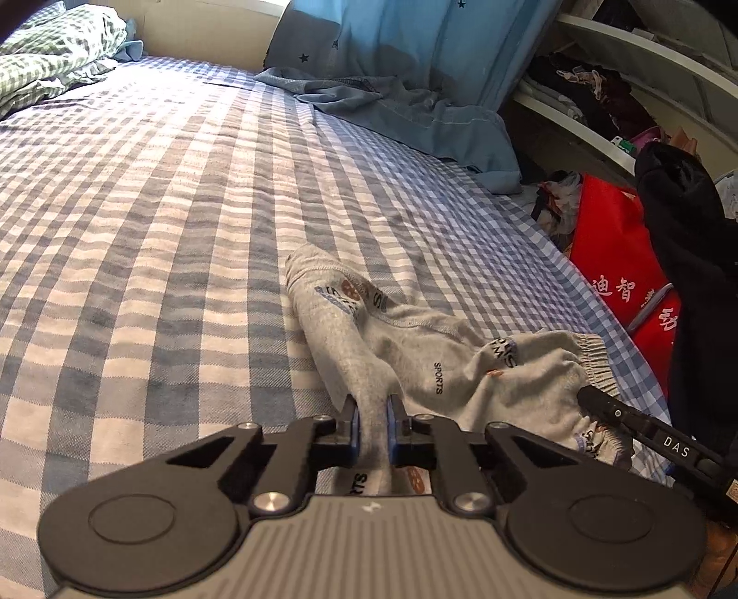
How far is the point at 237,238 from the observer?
29.2 cm

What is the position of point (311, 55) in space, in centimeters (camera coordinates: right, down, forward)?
(-23.0, -97.8, 97.5)

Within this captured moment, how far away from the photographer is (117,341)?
0.564 ft

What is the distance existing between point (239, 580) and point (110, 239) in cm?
28.9

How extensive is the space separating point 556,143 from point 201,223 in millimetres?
1634

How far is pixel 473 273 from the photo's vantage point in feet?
1.53

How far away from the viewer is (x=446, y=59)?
1.08 metres

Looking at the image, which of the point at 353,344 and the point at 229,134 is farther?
the point at 229,134

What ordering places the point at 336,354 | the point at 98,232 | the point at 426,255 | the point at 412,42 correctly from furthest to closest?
1. the point at 412,42
2. the point at 426,255
3. the point at 98,232
4. the point at 336,354

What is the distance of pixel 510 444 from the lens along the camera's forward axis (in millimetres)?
82

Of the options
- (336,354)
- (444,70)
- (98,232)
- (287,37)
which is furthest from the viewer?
(444,70)

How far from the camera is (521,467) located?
6.9 centimetres

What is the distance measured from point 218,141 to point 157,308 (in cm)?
34.3

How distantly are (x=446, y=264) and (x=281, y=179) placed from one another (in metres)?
0.25

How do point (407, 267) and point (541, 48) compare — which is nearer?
point (407, 267)

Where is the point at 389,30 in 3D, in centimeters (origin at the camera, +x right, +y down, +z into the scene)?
(6.0, -109.3, 94.8)

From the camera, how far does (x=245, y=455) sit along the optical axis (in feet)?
0.25

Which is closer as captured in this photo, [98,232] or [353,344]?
[353,344]

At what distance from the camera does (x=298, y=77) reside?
942mm

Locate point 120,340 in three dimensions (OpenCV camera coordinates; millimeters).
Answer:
(-160, 14, 173)

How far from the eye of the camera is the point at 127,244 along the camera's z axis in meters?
0.23

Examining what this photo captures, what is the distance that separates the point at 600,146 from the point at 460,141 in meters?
0.49

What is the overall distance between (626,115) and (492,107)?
1.758ft
